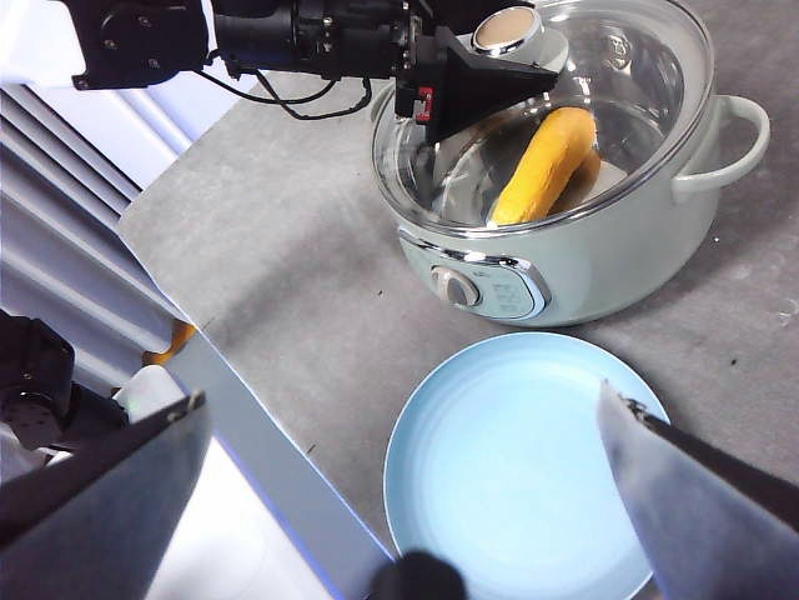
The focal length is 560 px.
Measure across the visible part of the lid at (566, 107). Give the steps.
Physical size ≈ 22.9 cm
Edges: (399, 212), (701, 24)
Size in the image = √((701 - 399)² + (212 - 24)²) = 356 px
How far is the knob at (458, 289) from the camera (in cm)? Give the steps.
Physical size ≈ 3.9 cm
Edges: (430, 275), (478, 299)
Size in the image = √((478 - 430)² + (299 - 275)²) = 54 px
Distance from the camera = focal length × physical size / size in the image = 560 × 3.9 / 54 = 40.4 cm
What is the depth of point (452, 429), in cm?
43.3
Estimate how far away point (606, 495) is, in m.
0.365
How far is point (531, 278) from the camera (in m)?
0.366
